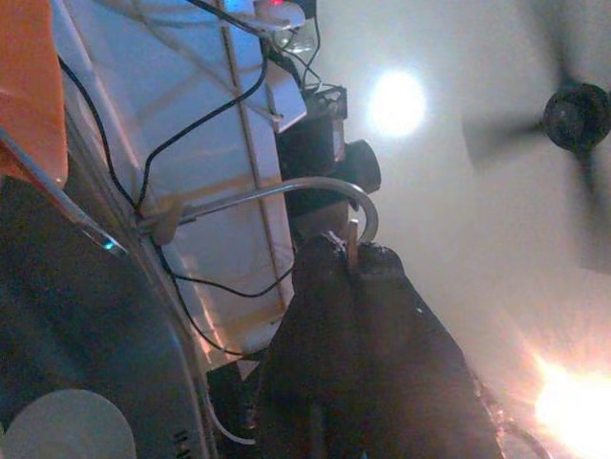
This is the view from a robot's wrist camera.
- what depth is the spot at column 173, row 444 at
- 549 millimetres
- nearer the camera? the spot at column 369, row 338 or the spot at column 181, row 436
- the spot at column 369, row 338
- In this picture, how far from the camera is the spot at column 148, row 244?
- 606 millimetres
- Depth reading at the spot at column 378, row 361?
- 65 millimetres
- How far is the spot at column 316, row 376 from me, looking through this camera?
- 63 millimetres
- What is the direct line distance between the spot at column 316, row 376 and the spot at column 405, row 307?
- 21 millimetres
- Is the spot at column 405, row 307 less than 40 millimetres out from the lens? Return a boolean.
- false
